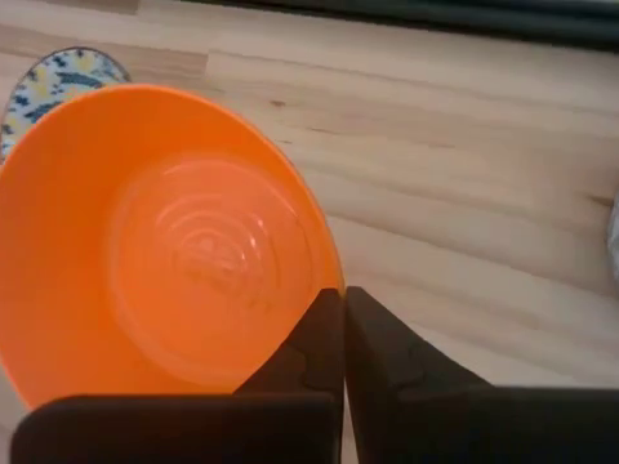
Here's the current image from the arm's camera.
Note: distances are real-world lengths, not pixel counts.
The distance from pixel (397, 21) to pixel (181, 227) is 216 millimetres.
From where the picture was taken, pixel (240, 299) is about 152 millimetres away.
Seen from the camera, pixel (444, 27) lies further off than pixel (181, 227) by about 119 millimetres.
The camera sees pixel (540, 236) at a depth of 249 millimetres.
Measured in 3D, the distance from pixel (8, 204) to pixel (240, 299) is 81 millimetres.
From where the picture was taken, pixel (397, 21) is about 280 millimetres away.
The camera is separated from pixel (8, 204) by 128 millimetres.
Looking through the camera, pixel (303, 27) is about 297 millimetres away.
